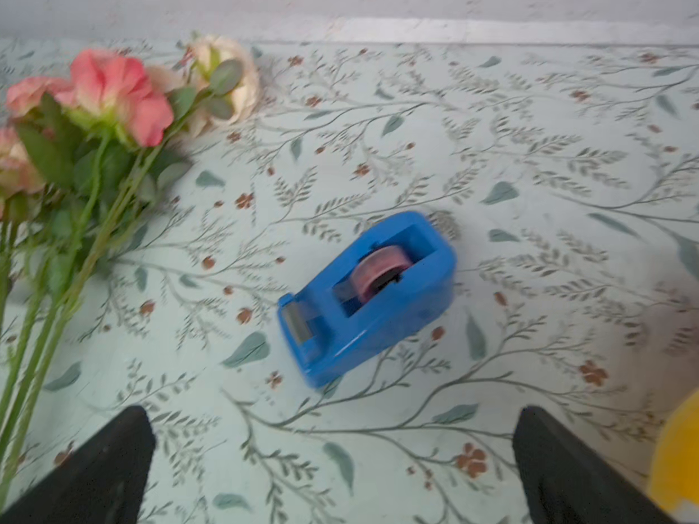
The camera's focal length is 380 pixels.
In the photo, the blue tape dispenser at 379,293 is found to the right of the gripper.
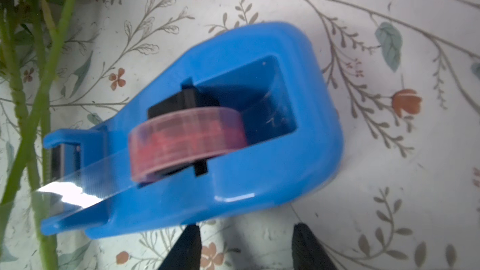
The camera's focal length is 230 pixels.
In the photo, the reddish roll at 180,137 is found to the left of the gripper.
